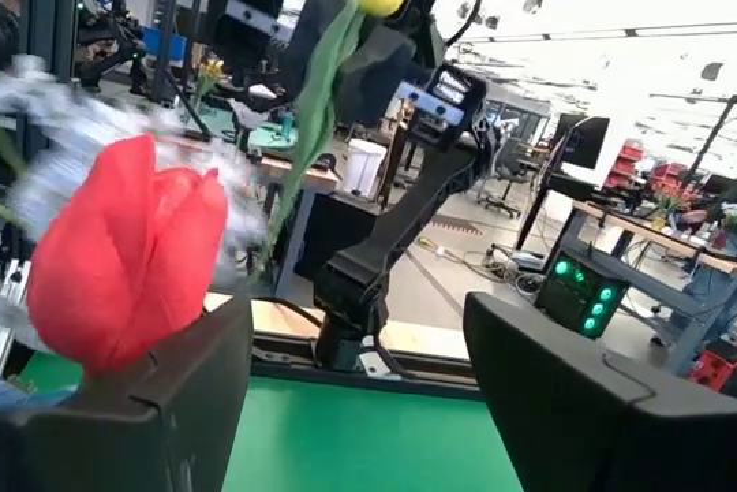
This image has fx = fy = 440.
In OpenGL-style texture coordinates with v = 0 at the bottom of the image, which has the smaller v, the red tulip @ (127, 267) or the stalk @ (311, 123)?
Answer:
the red tulip
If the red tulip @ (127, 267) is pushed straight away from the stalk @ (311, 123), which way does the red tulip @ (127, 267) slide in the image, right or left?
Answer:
left
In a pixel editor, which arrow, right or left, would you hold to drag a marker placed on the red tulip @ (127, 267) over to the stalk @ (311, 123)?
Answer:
right
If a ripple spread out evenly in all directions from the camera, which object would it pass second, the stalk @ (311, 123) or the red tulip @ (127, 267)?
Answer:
the stalk
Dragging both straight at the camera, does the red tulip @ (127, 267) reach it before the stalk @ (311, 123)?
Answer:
yes
